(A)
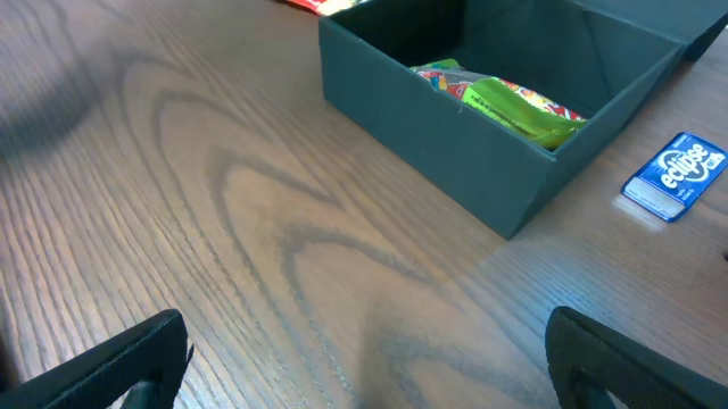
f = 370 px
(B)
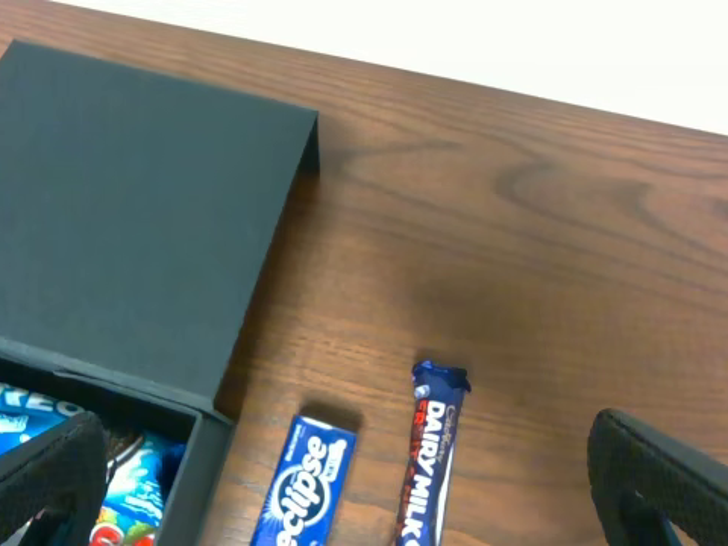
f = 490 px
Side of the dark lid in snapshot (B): left.
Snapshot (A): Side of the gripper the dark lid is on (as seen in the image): right
